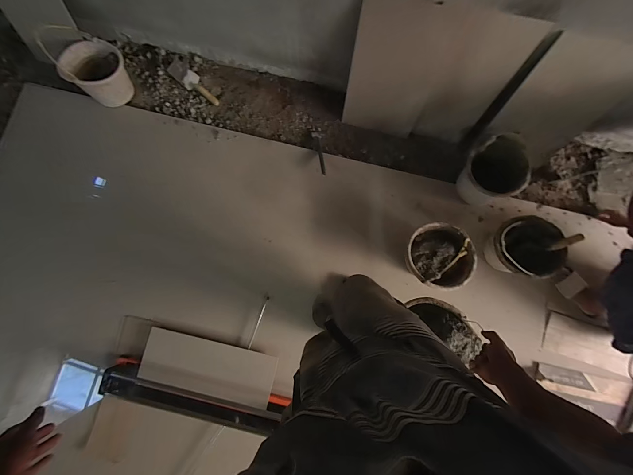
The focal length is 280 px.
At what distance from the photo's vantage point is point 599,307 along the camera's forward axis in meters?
1.180

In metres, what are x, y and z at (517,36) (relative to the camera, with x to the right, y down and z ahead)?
(0.668, -0.670, 0.937)

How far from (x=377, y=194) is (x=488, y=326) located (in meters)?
0.771

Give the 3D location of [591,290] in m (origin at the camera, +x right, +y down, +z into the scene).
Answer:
(1.158, 0.225, 1.188)

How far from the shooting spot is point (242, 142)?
4.387 ft

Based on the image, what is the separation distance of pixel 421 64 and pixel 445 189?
53.7cm

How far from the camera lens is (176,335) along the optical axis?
1.313m

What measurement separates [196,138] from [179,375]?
1.102 m

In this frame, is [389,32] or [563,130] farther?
[563,130]

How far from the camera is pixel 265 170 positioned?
4.415ft

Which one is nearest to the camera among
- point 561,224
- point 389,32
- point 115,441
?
point 389,32

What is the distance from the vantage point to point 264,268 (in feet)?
4.420

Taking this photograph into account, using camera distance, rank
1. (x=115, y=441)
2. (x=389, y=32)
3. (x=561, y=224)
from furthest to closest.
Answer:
1. (x=561, y=224)
2. (x=115, y=441)
3. (x=389, y=32)

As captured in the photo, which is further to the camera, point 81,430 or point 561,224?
point 561,224

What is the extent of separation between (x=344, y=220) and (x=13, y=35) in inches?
73.09

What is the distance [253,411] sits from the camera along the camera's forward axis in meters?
1.201

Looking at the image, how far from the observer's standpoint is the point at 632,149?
1.265m

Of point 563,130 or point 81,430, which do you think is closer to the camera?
point 81,430

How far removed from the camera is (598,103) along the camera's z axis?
47.27 inches

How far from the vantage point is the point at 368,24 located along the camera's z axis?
1024 millimetres

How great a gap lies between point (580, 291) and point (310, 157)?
1308mm

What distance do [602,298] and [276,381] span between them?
141.7 centimetres

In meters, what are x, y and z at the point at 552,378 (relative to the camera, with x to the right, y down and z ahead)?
(1.014, 0.607, 1.211)
